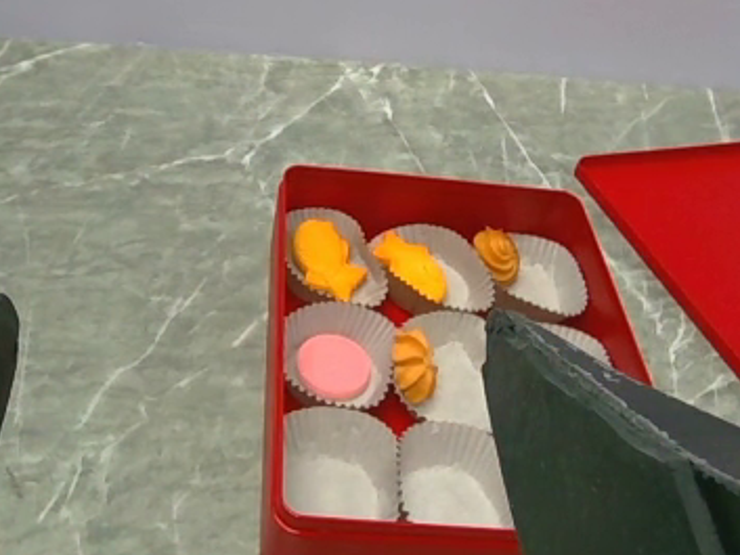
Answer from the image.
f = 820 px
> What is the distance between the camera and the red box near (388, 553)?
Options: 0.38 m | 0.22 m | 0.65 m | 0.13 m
0.38 m
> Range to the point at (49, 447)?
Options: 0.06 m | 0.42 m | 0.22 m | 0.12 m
0.42 m
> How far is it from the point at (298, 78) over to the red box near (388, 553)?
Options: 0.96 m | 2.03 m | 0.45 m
0.45 m
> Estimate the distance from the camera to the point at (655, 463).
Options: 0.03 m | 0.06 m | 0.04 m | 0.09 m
0.09 m
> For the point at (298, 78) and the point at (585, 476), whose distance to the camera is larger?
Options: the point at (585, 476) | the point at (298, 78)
the point at (298, 78)
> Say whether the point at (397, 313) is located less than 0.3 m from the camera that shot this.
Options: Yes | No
No
